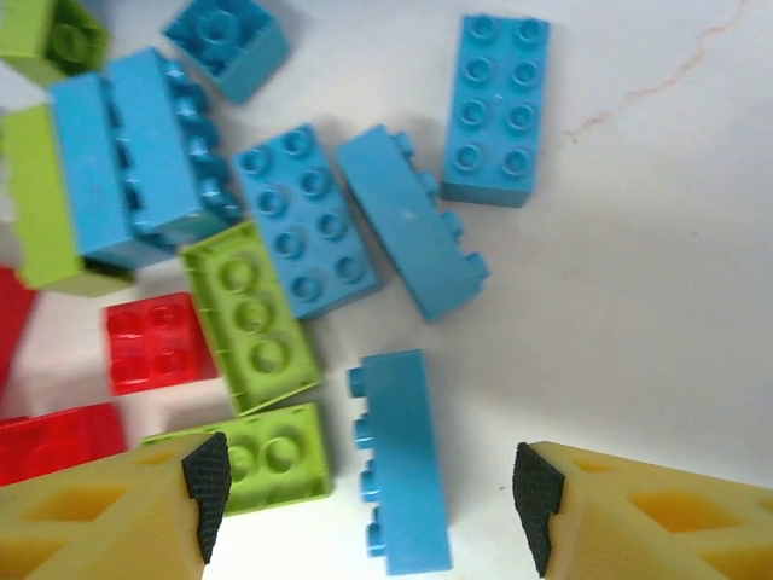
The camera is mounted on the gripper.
Suppose another picture is butted against this photo's left edge. Is the green brick located at (261, 349) nearer that shared border than the opposite edge?
yes
Putting the blue brick located at (495, 123) and the green brick located at (261, 349) in a lunchbox without changing their sideways order in the image, on which side does the green brick located at (261, 349) end up: left or right?
left
Which way does the light blue lego located at (234, 41) slide in the picture if it's pulled toward the blue brick located at (495, 123), right or left?
right
In pixel coordinates where y counts downward from the top row, which of the green brick located at (261, 349) or the light blue lego located at (234, 41) has the smaller y value?
the light blue lego
If this image were spun half a turn, would the gripper appear left of the light blue lego located at (234, 41)?
yes
